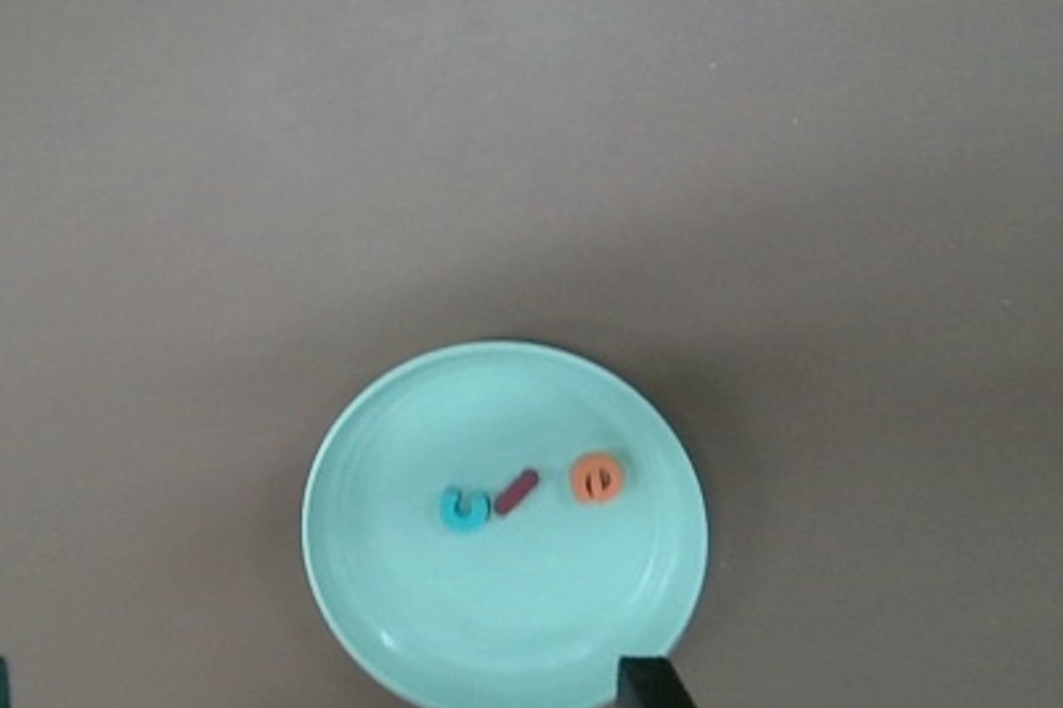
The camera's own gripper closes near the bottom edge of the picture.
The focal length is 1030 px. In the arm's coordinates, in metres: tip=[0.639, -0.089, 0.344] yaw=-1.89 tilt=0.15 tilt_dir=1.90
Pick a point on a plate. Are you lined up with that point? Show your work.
Plate: at (494, 624)
Where the gripper would land: (444, 289)
Error right in the image ~ 0.024 m
Error up in the image ~ -0.172 m
Image right, in the arm's axes = (cos(yaw), sin(yaw)) = (cos(-1.89), sin(-1.89)) = (-0.314, -0.949)
Image up, in the arm's axes = (-sin(yaw), cos(yaw)) = (0.949, -0.314)
Move = error right * image right + error up * image up = 0.024 * (-0.314, -0.949) + (-0.172) * (0.949, -0.314) = (-0.171, 0.031) m
Goal = tip + move = (0.639, -0.089) + (-0.171, 0.031) = (0.468, -0.058) m
Length of the move = sqrt((-0.171)**2 + 0.031**2) = 0.174 m
Lined up (within 0.02 m)? 0.174 >= 0.02, so no
